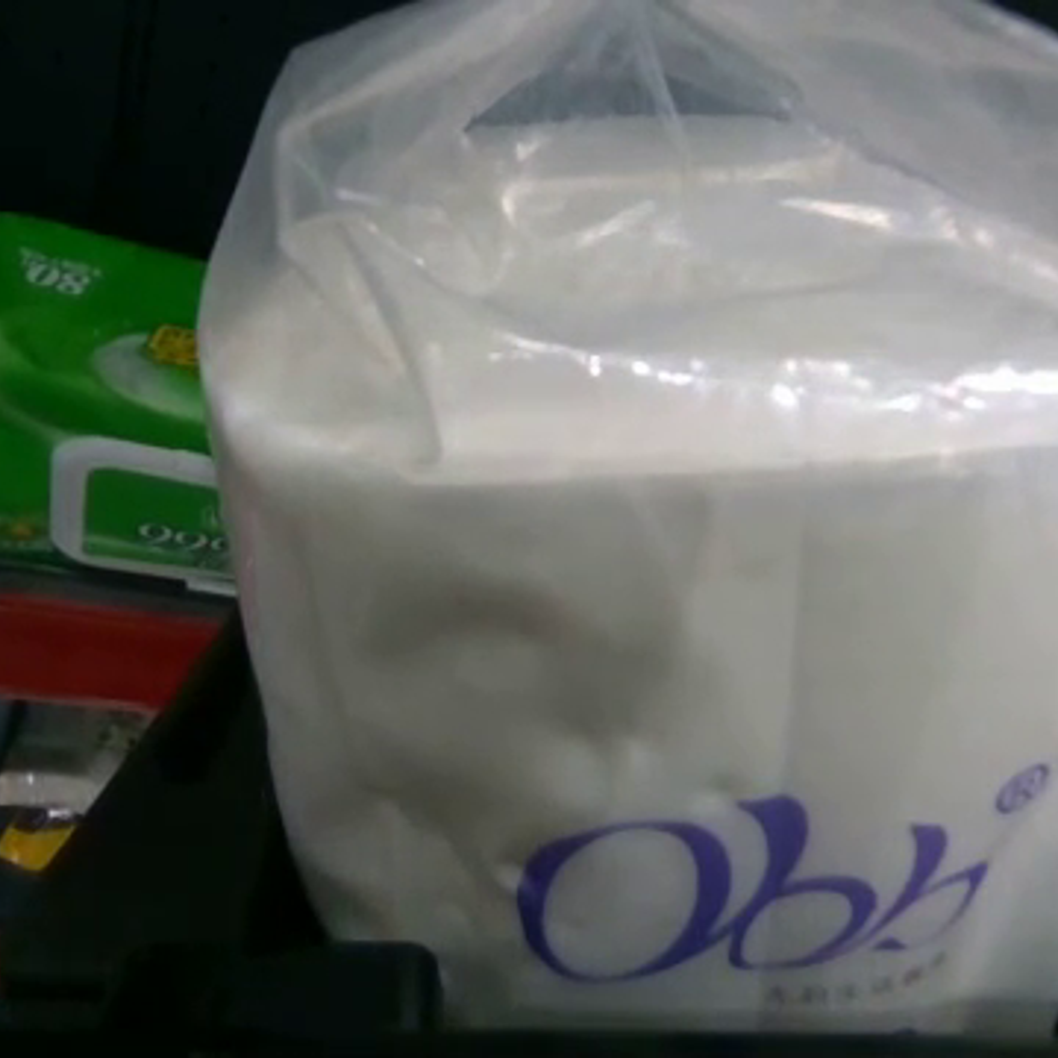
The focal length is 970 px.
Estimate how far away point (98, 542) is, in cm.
30.6
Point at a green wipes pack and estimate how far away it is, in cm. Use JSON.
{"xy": [39, 310], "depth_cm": 26.6}
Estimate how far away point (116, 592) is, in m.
0.331
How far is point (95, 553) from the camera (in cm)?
31.1
